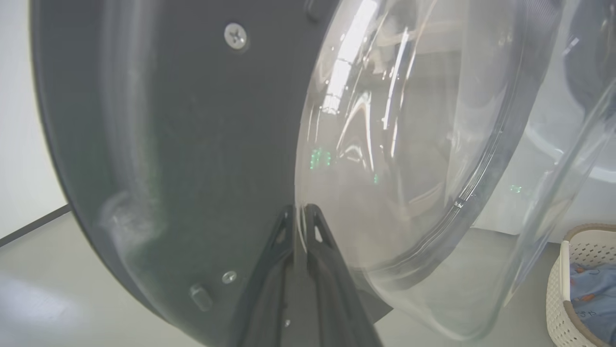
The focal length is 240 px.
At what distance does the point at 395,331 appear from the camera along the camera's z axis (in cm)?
47.3

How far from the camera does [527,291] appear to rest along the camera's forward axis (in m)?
0.461

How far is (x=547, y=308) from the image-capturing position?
16.86 inches

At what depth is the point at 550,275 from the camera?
46.1 centimetres

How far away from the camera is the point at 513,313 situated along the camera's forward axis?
44.5 cm

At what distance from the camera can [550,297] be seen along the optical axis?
17.11 inches

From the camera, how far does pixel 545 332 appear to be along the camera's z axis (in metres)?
0.406
